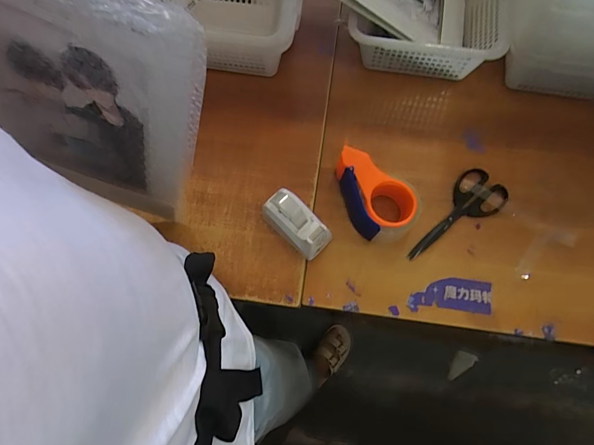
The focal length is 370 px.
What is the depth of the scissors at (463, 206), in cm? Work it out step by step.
Opposite edges: (407, 254), (508, 198)
Physical span across the view ≈ 18.8 cm
Apparent span = √((508 − 407)² + (254 − 198)²) = 115 px
Depth = focal length × physical span ÷ apparent span = 370 × 18.8 ÷ 115 = 60.5 cm
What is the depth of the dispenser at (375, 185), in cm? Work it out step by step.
Opposite edges: (336, 163), (412, 221)
Physical span across the view ≈ 15.2 cm
Apparent span = √((412 − 336)² + (221 − 163)²) = 96 px
Depth = focal length × physical span ÷ apparent span = 370 × 15.2 ÷ 96 = 58.6 cm
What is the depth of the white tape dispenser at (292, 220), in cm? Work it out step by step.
Opposite edges: (270, 196), (323, 249)
Physical span across the view ≈ 11.6 cm
Apparent span = √((323 − 270)² + (249 − 196)²) = 75 px
Depth = focal length × physical span ÷ apparent span = 370 × 11.6 ÷ 75 = 57.2 cm
